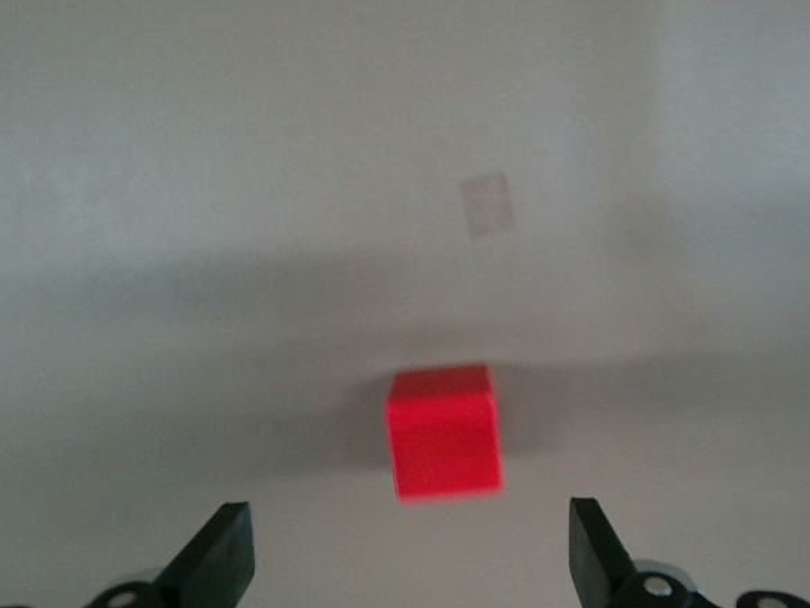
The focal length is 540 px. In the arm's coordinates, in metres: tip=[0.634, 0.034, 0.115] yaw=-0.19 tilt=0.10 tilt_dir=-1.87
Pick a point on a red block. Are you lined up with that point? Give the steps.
Red block: at (443, 430)
Spot straight below the gripper: (426, 416)
Error right in the picture ≈ 0.008 m
Error up in the picture ≈ -0.007 m
Picture right, in the arm's axes = (cos(yaw), sin(yaw)) = (cos(-0.19), sin(-0.19)) = (0.982, -0.189)
Picture up, in the arm's axes = (-sin(yaw), cos(yaw)) = (0.189, 0.982)
Move = error right · picture right + error up · picture up = 0.008 · (0.982, -0.189) + (-0.007) · (0.189, 0.982) = (0.007, -0.008) m
Target = tip + move = (0.634, 0.034) + (0.007, -0.008) = (0.641, 0.026) m
Distance to move = √(0.007² + (-0.008)²) = 0.011 m
Lined up (within 0.02 m)? 0.011 < 0.02, so yes
